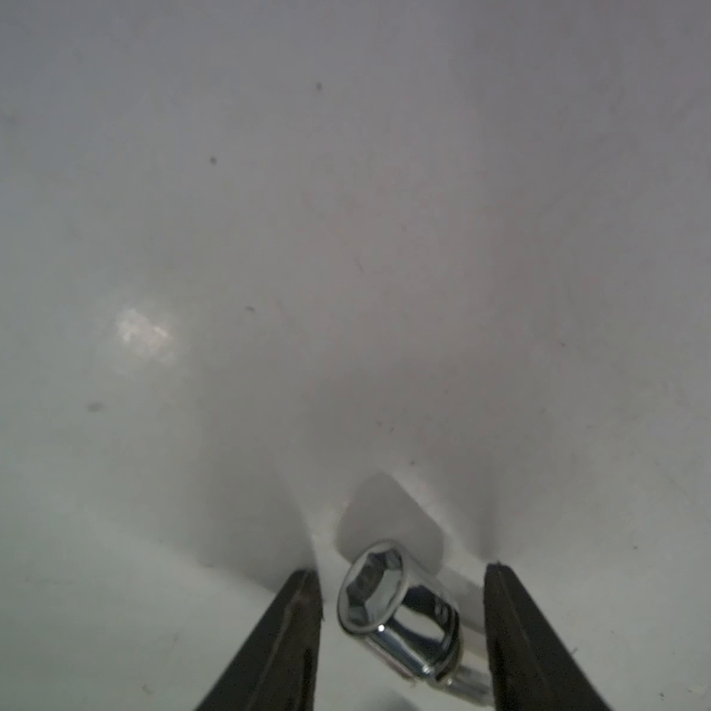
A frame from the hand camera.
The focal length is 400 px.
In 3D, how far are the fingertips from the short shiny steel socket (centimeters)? 1.1 cm.
